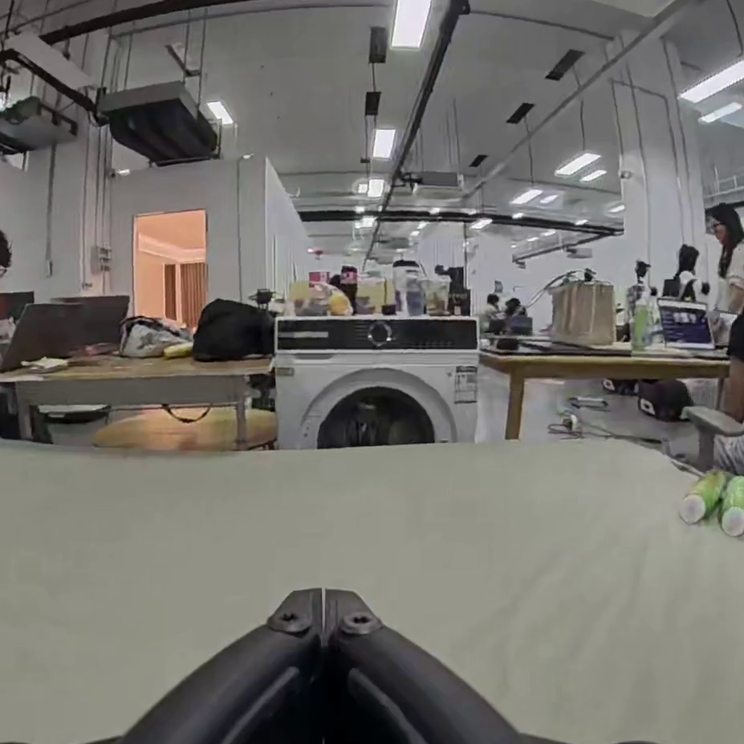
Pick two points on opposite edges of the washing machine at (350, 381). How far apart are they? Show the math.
Real size ~ 57.7 cm
Opposite edges: (275, 382), (477, 380)
Apparent size = sqrt((477 - 275)**2 + (382 - 380)**2) = 202 px
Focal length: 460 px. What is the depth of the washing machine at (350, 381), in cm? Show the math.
Depth = focal length * real size / apparent size = 460 * 57.7 / 202 = 131.4 cm
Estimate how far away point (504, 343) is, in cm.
133.6
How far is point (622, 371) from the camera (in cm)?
120.2
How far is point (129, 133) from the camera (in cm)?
466.8
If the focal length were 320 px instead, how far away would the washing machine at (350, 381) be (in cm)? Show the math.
Depth = focal length * real size / apparent size = 320 * 57.7 / 202 = 91.4 cm
